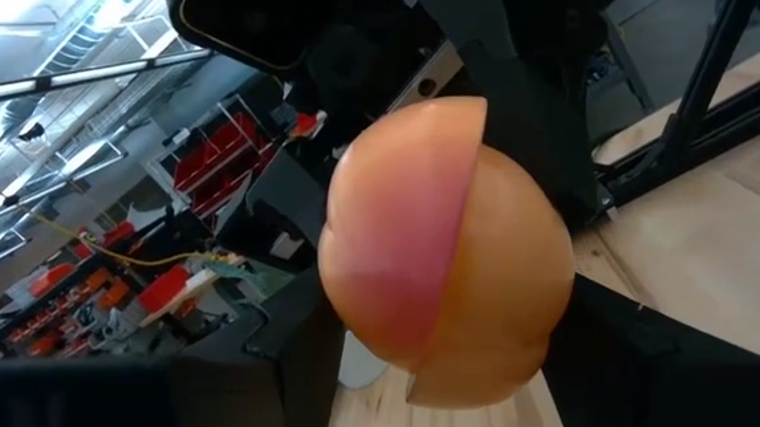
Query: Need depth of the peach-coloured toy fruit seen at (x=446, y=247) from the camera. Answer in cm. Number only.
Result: 7.2
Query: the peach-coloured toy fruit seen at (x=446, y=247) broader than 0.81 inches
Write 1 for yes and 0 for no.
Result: 1
